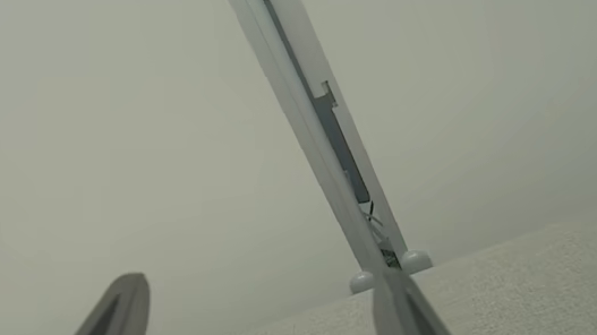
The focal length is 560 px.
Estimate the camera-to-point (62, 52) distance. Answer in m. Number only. 0.711
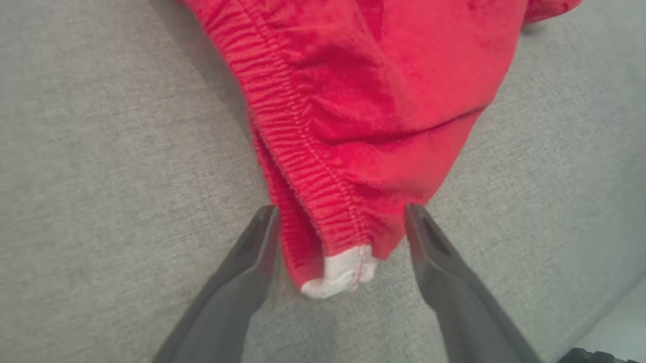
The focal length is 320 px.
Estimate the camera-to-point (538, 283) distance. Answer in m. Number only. 0.145
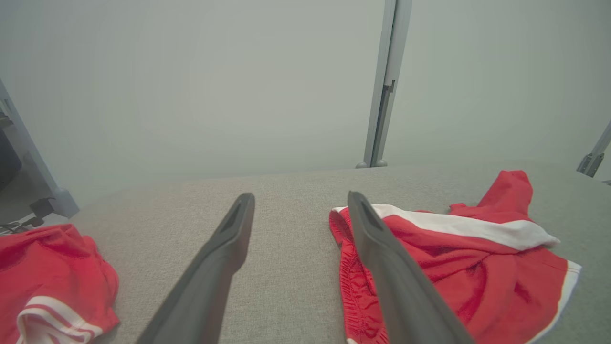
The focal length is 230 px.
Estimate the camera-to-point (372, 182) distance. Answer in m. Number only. 0.440
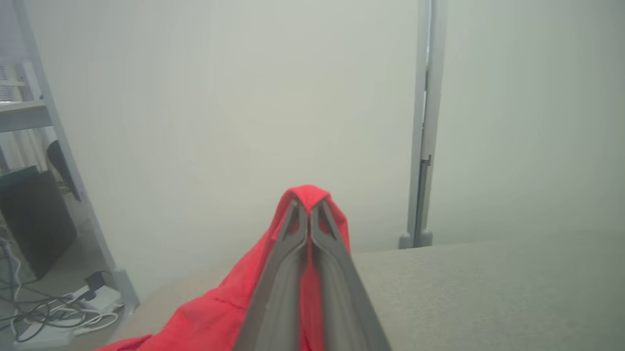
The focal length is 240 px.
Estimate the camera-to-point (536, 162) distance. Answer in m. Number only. 0.754
